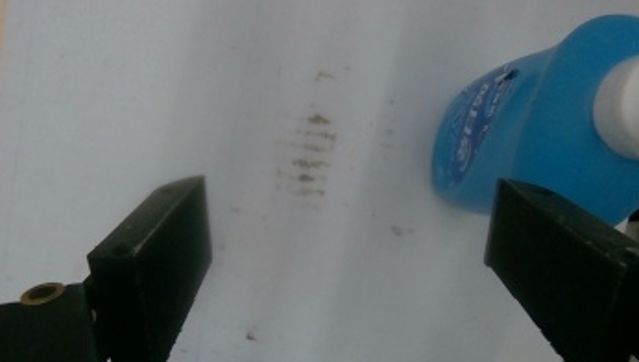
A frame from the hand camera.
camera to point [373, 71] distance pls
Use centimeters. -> 29.9 centimeters
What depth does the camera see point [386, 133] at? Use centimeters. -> 30.1 centimeters
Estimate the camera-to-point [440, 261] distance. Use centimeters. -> 30.4 centimeters
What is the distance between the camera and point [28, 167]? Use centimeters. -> 31.7 centimeters
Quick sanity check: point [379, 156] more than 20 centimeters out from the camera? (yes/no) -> Yes
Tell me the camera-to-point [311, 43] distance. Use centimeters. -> 30.0 centimeters
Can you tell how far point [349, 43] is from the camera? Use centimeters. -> 29.9 centimeters
